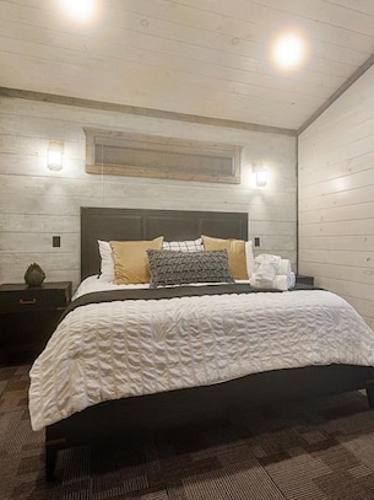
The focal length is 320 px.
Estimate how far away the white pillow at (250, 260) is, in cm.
308.5
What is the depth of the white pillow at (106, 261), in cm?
289.8
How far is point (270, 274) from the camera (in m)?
2.279
